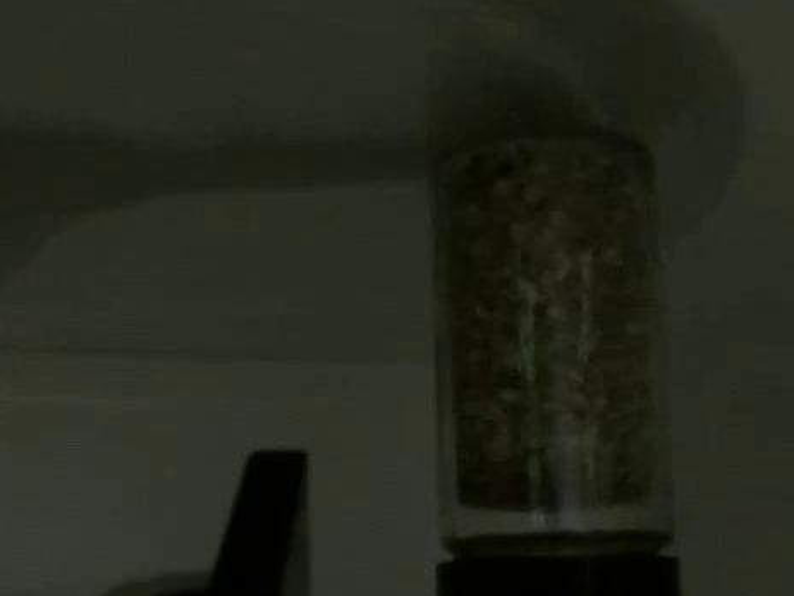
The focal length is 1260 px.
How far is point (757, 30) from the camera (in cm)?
19.3
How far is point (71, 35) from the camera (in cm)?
19.5
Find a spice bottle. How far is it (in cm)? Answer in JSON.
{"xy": [555, 332], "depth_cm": 21.9}
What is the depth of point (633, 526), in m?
0.217
